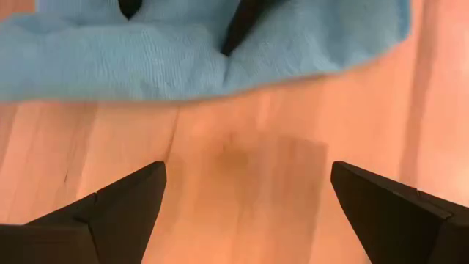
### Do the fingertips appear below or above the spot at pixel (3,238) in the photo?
Above.

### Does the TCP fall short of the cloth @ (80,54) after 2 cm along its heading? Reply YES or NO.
YES.

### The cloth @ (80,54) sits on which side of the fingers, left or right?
left

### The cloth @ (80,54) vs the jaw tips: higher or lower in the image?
Higher.

